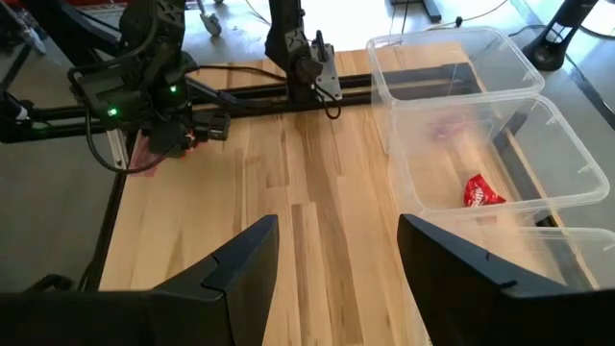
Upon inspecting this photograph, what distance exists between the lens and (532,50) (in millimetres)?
1946

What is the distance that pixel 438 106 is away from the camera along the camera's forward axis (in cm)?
47.1

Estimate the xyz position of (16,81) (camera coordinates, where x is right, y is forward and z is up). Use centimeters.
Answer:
(-194.8, 203.6, 60.5)

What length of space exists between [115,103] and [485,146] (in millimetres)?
634

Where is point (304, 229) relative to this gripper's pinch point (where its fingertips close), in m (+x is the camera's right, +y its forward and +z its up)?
(-0.026, 0.426, -0.077)

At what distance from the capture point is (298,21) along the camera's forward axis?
543mm

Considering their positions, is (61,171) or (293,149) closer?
(293,149)

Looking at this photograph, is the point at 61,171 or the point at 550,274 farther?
the point at 61,171

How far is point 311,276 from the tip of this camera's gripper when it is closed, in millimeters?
408

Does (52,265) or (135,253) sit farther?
(52,265)

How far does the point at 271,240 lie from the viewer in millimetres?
89

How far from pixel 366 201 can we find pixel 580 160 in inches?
12.20

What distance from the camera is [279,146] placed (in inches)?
24.90

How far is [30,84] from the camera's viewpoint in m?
2.021

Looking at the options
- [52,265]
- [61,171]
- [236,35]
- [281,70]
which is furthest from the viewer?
[236,35]

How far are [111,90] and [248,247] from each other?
43.4 centimetres

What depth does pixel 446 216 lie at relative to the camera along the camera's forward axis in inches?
15.12

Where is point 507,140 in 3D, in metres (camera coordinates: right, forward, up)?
(0.369, 0.589, 0.062)

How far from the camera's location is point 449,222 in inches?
15.26

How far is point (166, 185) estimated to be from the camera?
0.590 m

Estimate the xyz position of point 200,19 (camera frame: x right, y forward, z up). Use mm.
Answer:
(-827, 2270, 1124)

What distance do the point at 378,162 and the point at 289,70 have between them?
24.3cm

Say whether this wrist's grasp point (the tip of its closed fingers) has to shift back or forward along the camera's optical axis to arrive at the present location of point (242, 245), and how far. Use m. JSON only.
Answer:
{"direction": "back", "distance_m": 0.030}

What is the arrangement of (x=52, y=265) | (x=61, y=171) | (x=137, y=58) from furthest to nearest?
(x=61, y=171) > (x=52, y=265) > (x=137, y=58)

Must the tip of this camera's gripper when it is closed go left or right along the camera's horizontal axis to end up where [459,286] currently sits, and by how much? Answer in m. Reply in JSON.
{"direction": "right", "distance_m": 0.022}

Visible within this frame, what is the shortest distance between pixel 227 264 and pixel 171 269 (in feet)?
1.653

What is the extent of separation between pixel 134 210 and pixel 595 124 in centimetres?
219.3
